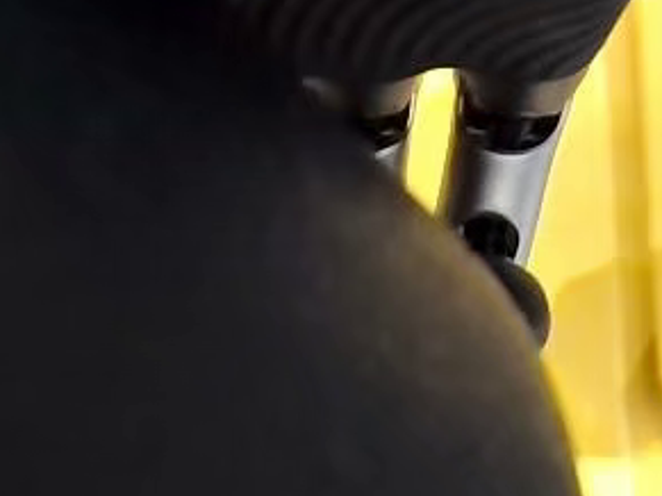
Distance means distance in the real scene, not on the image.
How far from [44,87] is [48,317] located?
0.016m

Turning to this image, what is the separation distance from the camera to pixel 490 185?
4.39 inches

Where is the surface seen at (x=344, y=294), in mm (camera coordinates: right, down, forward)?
(1, 4, 57)

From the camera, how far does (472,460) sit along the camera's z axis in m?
0.057

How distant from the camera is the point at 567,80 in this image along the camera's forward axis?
0.096 m

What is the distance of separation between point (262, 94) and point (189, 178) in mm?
13

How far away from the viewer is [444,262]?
7.0cm

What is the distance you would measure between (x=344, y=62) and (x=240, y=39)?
0.068ft

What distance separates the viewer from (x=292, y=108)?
0.065m

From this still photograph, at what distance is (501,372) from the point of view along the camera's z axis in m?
0.066

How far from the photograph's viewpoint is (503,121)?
0.105 meters

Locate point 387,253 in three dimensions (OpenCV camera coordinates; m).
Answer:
(0.005, 0.001, 0.063)

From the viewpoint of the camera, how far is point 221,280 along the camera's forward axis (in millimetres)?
50

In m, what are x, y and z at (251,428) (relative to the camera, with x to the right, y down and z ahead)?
(-0.005, 0.012, 0.046)

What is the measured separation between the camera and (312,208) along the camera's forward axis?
59mm
